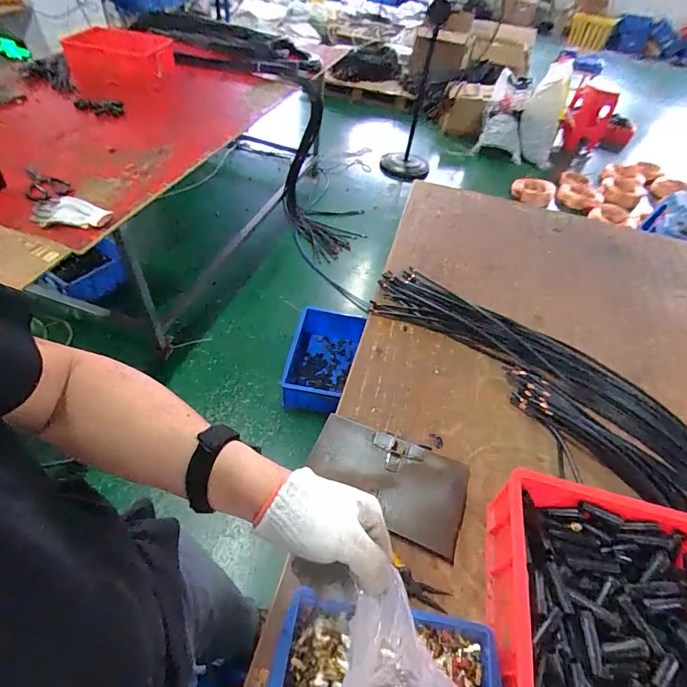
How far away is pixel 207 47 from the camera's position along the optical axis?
2.33 m

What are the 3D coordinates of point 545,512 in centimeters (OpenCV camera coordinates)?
(34.2, 28.6, 68.9)

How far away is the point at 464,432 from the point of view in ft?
2.88

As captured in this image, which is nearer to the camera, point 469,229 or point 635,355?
point 635,355

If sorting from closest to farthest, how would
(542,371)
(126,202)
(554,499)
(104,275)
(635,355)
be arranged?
(554,499) < (542,371) < (635,355) < (126,202) < (104,275)

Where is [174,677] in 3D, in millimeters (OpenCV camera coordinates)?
(-178, 351, 428)

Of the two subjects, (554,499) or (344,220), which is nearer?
(554,499)

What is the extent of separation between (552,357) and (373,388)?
47.7cm

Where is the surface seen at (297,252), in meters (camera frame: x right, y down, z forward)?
(-0.275, -0.549, 2.448)

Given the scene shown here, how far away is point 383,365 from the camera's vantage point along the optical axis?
3.176ft

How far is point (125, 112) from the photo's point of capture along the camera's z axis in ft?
5.65

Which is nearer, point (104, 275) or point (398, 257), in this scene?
point (398, 257)

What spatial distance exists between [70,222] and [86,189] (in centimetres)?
21.8

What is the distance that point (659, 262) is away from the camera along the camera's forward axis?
54.43 inches

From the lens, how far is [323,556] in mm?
326

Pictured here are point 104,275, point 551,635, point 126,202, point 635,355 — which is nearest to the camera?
point 551,635

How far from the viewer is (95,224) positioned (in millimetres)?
1196

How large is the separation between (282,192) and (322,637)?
2.29m

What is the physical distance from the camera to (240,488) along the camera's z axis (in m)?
0.36

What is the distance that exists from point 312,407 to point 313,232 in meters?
1.19

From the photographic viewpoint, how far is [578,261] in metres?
1.32

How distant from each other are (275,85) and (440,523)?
84.05 inches

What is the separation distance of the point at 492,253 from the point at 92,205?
4.098 feet
